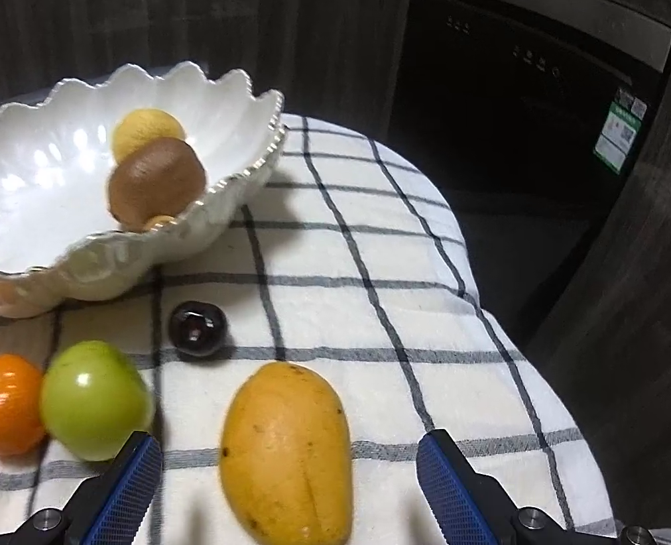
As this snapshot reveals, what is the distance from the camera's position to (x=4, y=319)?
0.184 m

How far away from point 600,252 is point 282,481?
0.426 m

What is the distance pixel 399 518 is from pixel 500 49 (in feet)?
1.950

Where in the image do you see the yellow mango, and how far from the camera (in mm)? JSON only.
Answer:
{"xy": [285, 460], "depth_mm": 125}

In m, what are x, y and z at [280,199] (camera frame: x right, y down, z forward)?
(-0.039, -0.054, 0.295)

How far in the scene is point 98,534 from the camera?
59 mm

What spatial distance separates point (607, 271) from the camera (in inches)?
15.02

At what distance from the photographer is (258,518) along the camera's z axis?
0.116 meters

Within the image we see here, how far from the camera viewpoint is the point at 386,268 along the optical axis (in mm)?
253

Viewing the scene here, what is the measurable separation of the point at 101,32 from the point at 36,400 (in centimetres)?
80.5

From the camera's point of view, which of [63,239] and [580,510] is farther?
[63,239]

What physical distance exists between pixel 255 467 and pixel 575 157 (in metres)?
0.470

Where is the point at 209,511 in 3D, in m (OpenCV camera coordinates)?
(-0.048, 0.093, 0.135)

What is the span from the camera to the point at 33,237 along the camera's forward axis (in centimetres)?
23.1

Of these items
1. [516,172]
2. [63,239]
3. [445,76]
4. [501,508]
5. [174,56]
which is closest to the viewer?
[501,508]

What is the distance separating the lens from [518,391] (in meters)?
0.197

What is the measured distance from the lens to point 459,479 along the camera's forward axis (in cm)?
8.6

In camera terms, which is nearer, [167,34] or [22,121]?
[22,121]

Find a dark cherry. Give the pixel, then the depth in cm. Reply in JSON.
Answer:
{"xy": [197, 328], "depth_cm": 17.7}
